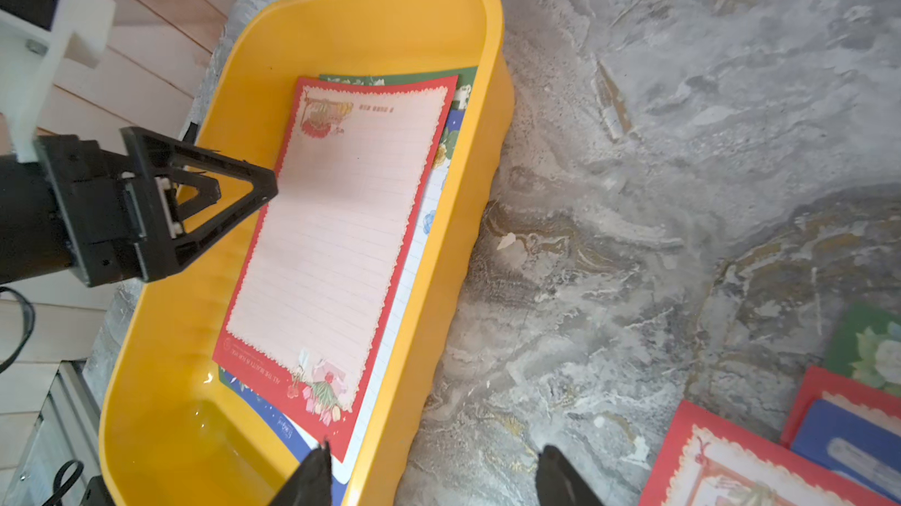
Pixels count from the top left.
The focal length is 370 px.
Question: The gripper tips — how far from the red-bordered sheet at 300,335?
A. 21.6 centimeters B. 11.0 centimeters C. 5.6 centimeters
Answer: A

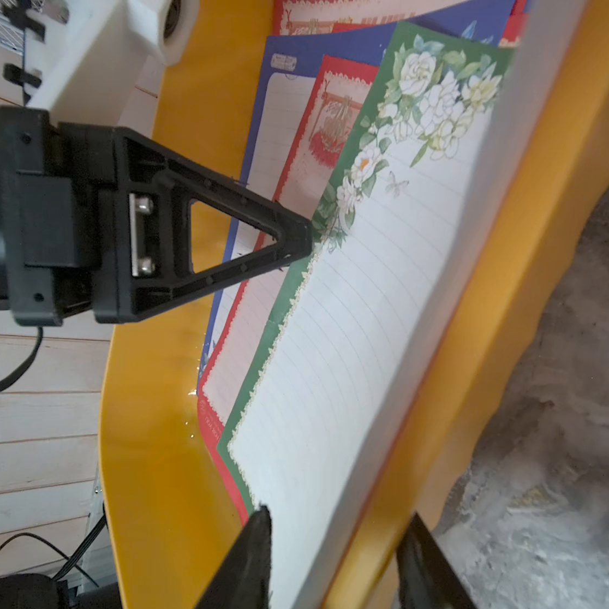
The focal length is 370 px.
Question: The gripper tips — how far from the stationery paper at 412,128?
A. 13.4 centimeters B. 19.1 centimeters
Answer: A

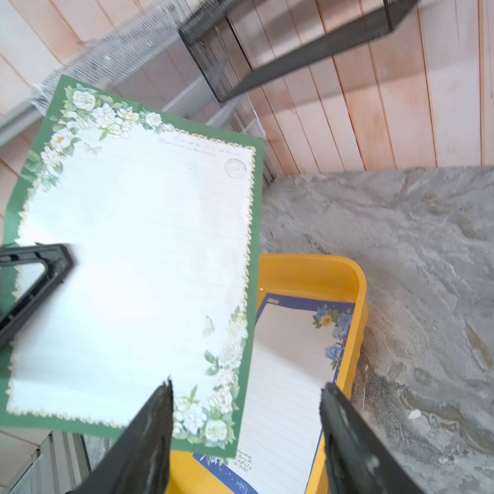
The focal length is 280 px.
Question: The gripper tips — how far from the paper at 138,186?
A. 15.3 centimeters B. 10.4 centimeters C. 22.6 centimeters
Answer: A

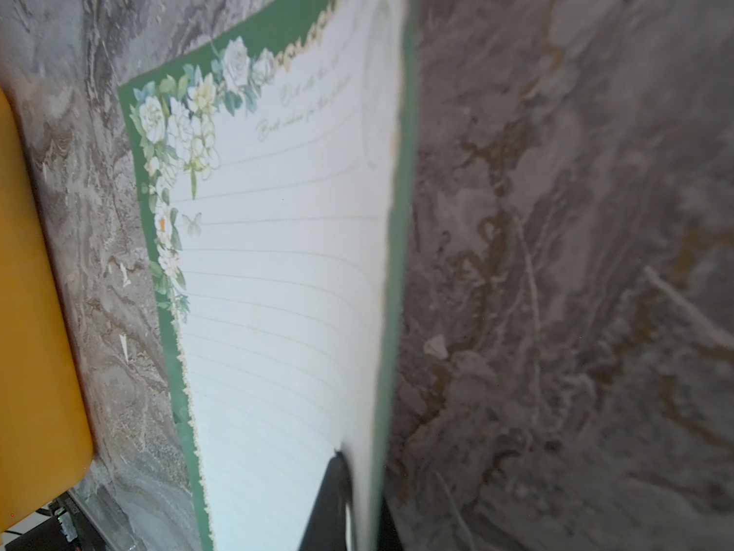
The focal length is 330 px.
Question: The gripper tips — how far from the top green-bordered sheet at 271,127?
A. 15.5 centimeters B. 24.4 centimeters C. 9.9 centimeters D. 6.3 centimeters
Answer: C

